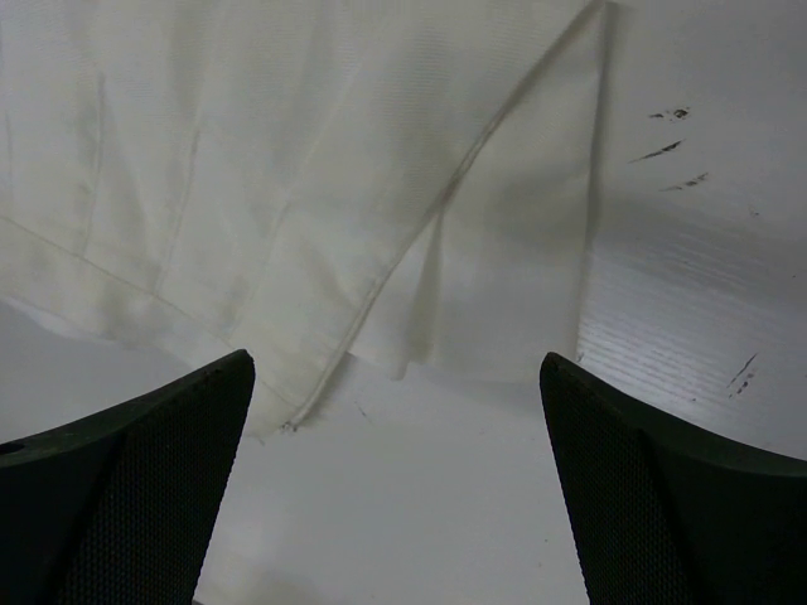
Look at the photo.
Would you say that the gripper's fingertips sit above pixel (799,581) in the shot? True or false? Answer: True.
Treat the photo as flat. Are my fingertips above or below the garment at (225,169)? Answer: Below.
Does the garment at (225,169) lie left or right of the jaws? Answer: Left.
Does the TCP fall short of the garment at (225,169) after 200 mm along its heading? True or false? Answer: False.
